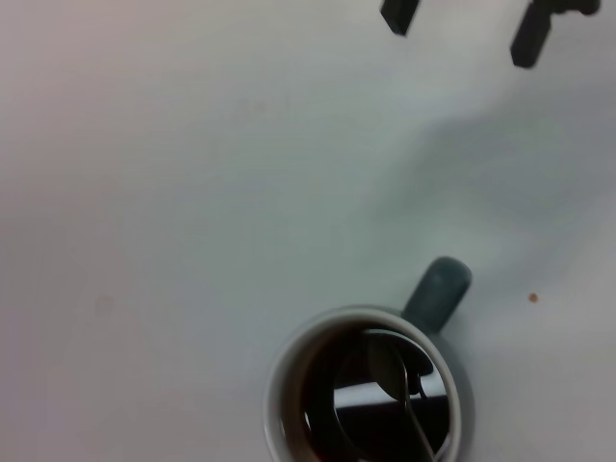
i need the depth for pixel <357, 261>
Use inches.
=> About 13.1 in.
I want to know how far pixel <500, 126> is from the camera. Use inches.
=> It's 13.0 in away.
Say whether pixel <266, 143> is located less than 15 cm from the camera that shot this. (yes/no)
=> No.
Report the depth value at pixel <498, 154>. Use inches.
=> It's roughly 12.9 in from the lens.
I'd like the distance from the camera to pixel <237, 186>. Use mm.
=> Around 361 mm.
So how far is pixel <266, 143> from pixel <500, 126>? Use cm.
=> Approximately 13.7 cm.
